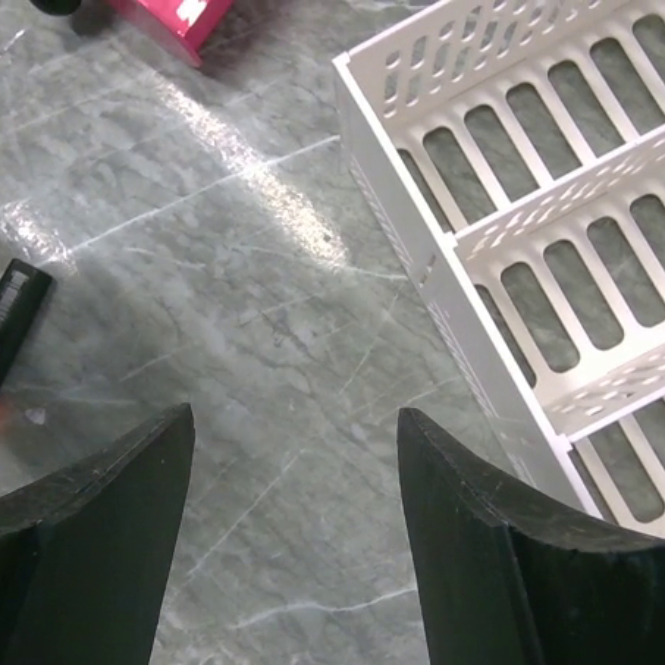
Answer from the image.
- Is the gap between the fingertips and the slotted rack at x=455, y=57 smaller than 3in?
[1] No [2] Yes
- 1
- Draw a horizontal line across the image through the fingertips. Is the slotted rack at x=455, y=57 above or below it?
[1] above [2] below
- 1
